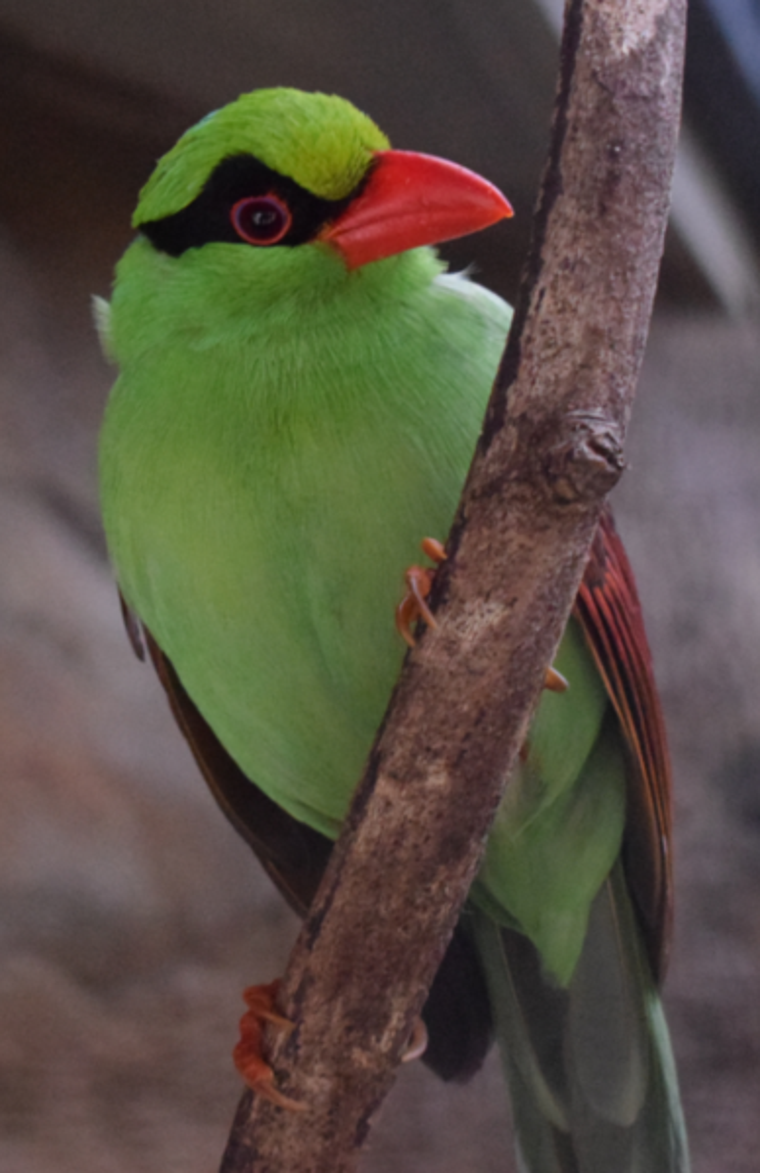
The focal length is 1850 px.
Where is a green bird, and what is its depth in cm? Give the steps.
Position in the image: (312, 566)
Endpoints: (194, 128), (610, 1170)
Apparent size = sqrt((610 - 194)^2 + (1170 - 128)^2) = 1122 px
True size ≈ 20.0 cm
Depth = focal length * true size / apparent size = 1850 * 20.0 / 1122 = 33.0 cm
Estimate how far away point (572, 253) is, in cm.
27.0
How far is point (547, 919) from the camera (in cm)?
36.9
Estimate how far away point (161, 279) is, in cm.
33.8
